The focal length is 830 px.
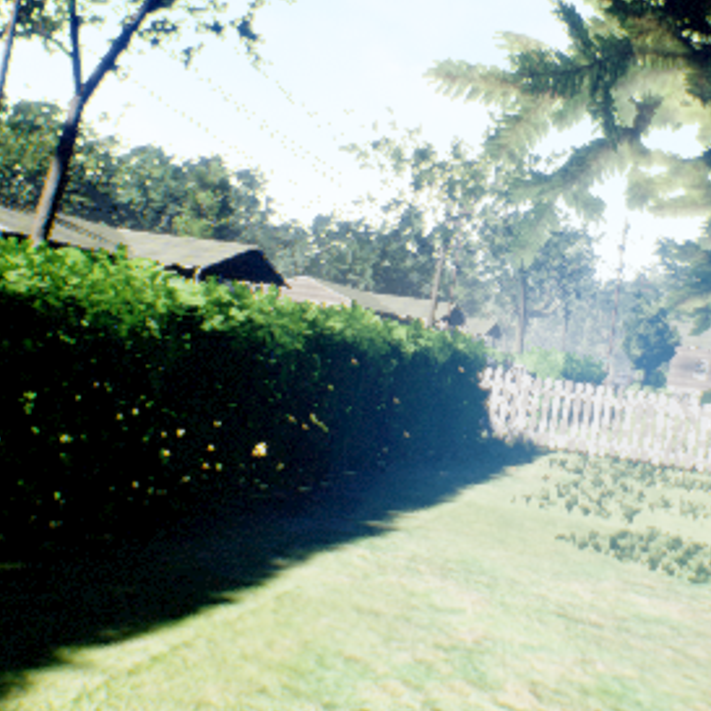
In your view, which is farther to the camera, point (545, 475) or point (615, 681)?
point (545, 475)

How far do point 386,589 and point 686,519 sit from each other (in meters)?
5.17

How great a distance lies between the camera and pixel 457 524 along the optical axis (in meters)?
7.79

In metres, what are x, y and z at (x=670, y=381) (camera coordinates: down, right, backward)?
(2.26, 25.84, -65.10)

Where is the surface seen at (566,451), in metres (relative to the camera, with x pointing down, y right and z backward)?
(1.78, 3.94, -15.20)

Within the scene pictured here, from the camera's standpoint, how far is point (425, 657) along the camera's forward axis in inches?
175

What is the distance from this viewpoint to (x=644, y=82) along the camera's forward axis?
16.1ft

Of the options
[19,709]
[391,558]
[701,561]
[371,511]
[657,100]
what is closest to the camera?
[19,709]

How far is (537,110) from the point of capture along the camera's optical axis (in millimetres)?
5215

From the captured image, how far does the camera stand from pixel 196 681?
4.02 meters

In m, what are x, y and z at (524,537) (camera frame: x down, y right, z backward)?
(1.62, 1.55, -7.51)

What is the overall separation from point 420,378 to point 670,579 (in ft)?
16.9

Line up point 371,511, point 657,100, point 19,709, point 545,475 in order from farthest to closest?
point 545,475 → point 371,511 → point 657,100 → point 19,709

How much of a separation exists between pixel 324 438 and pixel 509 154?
3912mm

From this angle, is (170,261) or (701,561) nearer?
(701,561)

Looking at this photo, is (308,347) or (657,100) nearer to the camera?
(657,100)

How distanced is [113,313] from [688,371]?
65.6m

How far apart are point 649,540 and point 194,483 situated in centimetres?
412

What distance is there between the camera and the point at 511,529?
7.79 metres

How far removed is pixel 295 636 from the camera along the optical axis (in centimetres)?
464

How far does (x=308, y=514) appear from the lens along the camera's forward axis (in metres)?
7.64

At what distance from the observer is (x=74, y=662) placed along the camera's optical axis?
13.6 feet

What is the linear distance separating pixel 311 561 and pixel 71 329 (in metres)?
2.21
